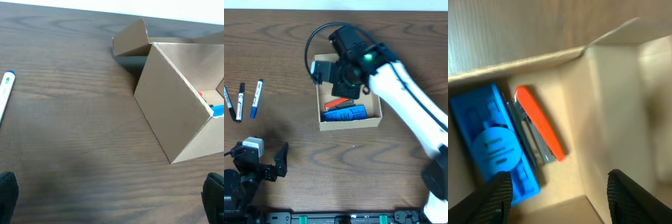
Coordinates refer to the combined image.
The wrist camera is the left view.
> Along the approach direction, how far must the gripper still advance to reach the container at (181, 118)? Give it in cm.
13.8
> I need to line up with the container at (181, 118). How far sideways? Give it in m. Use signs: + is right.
+0.086
